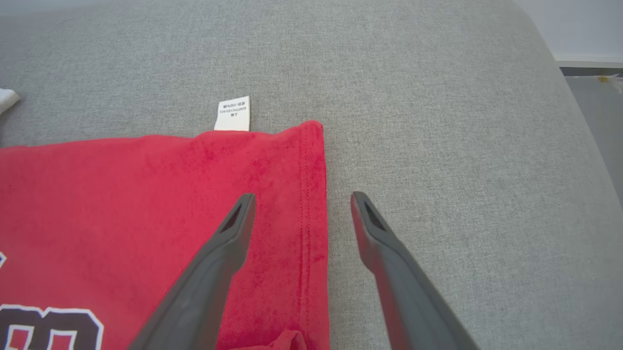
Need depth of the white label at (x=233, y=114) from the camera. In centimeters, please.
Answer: About 19.1 cm from the camera.
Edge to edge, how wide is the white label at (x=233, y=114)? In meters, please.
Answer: roughly 0.026 m
